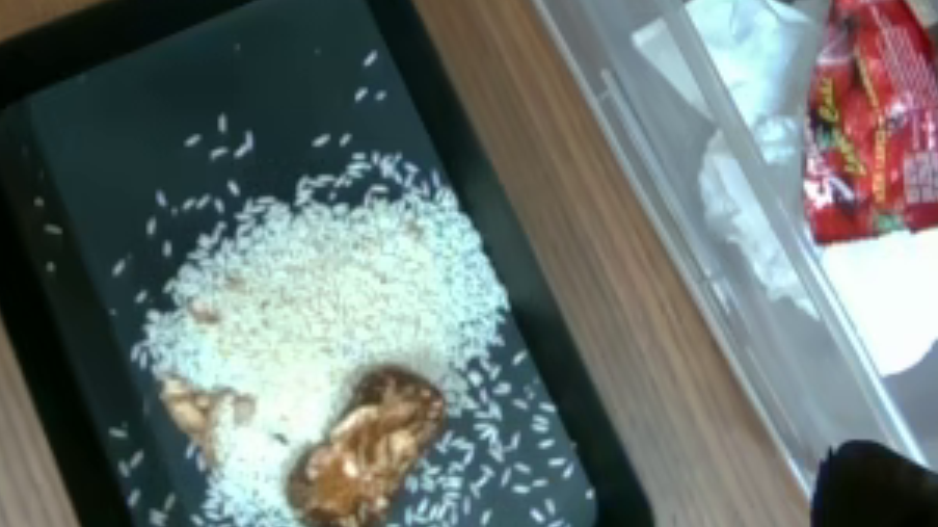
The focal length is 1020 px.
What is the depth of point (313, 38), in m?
0.42
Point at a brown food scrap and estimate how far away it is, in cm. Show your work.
Position in the image: (347, 478)
Opposite edges: (331, 431), (406, 477)
Size in pixels = √((406 − 331)² + (477 − 431)²) = 88 px
Actual size ≈ 3.3 cm
Distance = focal length × actual size / size in pixels = 1020 × 3.3 / 88 = 38.2 cm
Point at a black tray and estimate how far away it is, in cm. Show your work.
Position in the image: (278, 29)
Opposite edges: (47, 430), (521, 239)
Size in pixels = √((521 − 47)² + (430 − 239)²) = 511 px
Actual size ≈ 20.0 cm
Distance = focal length × actual size / size in pixels = 1020 × 20.0 / 511 = 39.9 cm
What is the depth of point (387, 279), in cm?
40.4
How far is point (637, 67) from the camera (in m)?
0.41
